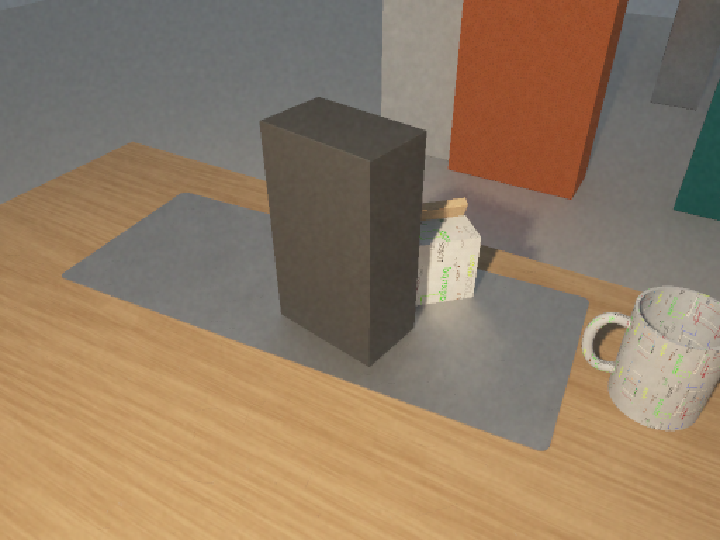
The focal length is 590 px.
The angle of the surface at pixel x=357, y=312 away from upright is 0 deg.
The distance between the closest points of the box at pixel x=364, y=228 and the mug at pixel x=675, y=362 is 0.16 meters.
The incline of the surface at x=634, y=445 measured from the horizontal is 0 deg.
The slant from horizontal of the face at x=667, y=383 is 90 deg.
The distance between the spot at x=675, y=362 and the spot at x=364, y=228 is 0.27 meters.
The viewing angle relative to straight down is 53 deg.
